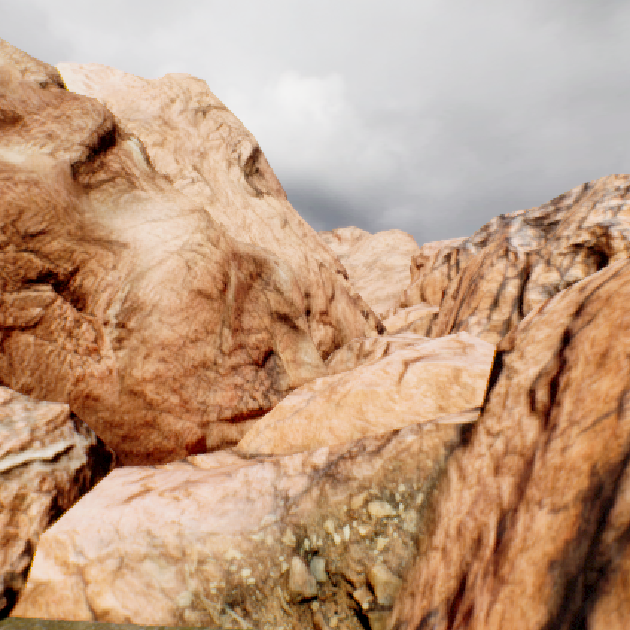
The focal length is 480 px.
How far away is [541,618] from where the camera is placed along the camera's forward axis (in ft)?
13.8

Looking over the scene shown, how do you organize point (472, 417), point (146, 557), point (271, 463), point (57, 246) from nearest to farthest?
1. point (472, 417)
2. point (146, 557)
3. point (271, 463)
4. point (57, 246)

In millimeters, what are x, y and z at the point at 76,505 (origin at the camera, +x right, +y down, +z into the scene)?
(-5043, 3940, 10638)

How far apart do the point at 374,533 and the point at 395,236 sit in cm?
6078

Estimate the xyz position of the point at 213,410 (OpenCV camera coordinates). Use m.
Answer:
(-2.80, 2.53, 13.57)

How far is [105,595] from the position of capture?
900 cm

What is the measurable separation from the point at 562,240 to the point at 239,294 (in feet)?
57.2

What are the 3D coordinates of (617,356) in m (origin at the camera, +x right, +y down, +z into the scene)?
(3.19, 0.41, 5.18)

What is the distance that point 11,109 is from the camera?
12419 millimetres

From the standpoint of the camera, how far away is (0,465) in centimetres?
968

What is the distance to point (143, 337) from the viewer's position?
12.3 m

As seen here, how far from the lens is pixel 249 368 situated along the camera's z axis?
1404 centimetres

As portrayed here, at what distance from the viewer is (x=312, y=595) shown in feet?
28.1

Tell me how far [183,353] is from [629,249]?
19.5m

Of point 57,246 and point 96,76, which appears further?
point 96,76

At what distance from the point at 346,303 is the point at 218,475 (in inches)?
465

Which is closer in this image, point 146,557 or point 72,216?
point 146,557

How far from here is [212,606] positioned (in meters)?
8.86

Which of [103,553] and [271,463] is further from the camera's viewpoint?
[271,463]

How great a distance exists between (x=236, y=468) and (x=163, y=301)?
4577 millimetres

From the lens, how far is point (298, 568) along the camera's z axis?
8.73m

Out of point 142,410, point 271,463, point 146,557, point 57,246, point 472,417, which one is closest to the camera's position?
point 472,417

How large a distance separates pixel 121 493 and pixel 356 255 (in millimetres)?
58459
